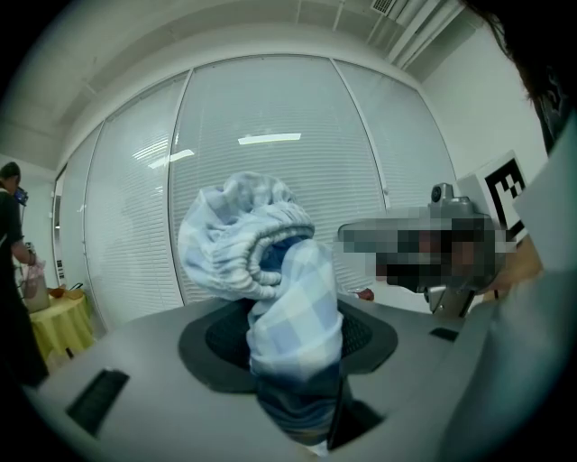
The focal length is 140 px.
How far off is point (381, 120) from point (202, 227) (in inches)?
43.78

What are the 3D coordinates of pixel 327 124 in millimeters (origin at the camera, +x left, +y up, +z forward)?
(-204, 547, 594)

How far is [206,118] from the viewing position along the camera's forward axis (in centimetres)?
52.3

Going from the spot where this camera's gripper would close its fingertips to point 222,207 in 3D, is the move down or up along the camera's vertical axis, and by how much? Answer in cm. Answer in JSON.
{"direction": "up", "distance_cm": 6.6}

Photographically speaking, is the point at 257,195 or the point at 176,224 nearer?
the point at 257,195

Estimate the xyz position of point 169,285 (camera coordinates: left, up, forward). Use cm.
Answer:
(57.6, -27.3, 51.0)

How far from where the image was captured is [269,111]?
56.0 centimetres

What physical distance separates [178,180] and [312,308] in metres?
0.745

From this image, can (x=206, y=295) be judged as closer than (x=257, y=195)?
No

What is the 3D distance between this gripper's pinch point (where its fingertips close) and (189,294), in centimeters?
67.2

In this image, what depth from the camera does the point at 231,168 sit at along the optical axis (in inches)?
21.36

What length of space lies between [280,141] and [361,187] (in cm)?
44.3

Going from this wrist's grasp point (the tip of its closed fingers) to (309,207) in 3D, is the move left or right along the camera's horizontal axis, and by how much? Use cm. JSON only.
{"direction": "right", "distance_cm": 8.3}

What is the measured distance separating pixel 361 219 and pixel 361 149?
0.384 metres

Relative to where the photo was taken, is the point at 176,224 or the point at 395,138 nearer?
the point at 176,224

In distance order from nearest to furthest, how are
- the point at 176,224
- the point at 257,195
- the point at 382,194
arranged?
the point at 257,195 < the point at 176,224 < the point at 382,194

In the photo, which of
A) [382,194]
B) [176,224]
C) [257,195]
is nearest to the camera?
[257,195]

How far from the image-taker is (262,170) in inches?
21.95

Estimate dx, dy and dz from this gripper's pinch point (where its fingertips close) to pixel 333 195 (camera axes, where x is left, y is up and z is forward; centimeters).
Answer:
(-19.4, 20.9, 48.2)

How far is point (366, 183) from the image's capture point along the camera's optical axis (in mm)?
612

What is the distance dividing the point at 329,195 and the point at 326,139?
0.295 metres

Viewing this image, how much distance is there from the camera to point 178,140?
0.508 metres

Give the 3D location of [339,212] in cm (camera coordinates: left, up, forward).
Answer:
(-23.1, 7.8, 59.4)

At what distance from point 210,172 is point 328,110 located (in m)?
0.702

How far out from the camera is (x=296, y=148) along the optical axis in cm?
57.5

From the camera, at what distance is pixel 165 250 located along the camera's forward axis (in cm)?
50.9

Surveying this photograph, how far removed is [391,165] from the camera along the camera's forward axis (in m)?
0.631
